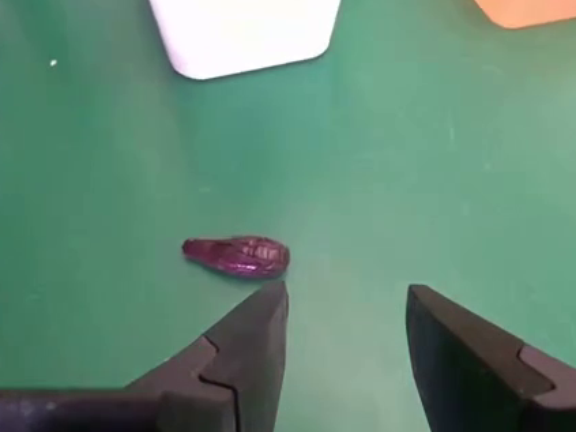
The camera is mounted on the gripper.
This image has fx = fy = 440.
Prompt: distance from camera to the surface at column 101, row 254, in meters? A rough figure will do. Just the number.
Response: 0.26

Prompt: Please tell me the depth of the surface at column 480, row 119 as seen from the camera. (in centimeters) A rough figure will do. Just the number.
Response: 32

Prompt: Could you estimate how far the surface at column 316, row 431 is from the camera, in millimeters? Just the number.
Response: 212

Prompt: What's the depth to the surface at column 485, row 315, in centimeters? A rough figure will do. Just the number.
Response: 24

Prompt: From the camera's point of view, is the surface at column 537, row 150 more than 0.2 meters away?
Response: yes

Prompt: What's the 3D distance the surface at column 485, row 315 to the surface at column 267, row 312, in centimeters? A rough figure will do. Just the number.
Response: 20

